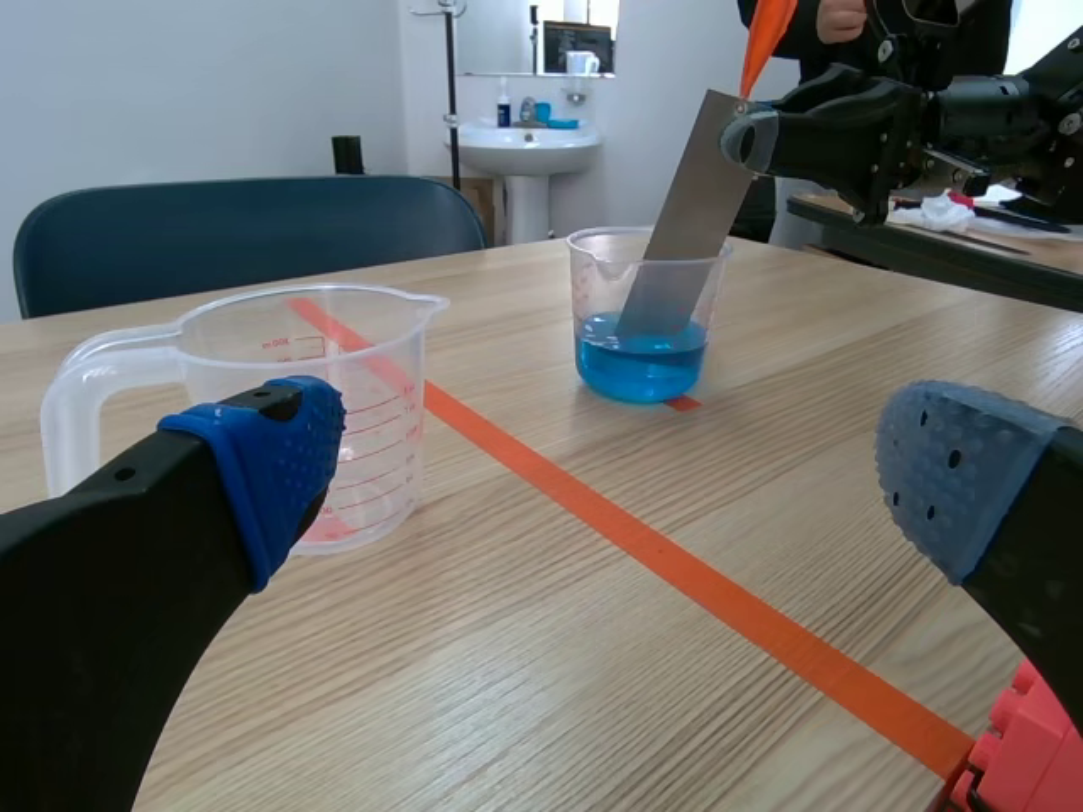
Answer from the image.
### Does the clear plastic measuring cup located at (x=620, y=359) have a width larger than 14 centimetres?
No

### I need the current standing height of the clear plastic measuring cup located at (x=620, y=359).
Approx. 8.5 centimetres

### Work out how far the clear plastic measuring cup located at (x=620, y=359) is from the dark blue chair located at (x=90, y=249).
Approx. 50.0 centimetres

